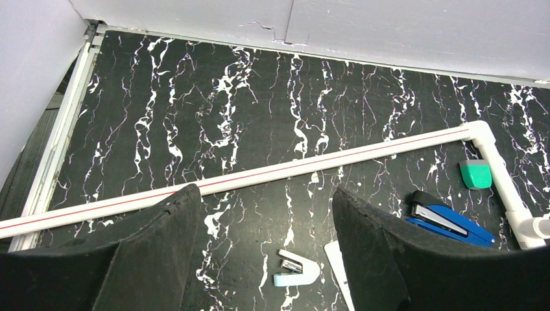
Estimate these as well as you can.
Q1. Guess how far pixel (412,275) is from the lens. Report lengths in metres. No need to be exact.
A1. The camera is 0.07 metres from pixel (412,275).

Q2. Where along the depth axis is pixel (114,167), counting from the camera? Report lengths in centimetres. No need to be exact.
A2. Its depth is about 46 centimetres.

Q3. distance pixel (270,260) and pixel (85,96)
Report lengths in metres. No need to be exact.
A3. The distance is about 0.43 metres.

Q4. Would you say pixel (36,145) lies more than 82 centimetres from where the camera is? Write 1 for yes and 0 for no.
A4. 0

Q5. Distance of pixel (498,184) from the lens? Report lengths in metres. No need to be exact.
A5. Its depth is about 0.50 metres.

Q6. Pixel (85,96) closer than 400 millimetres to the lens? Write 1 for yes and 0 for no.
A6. 0

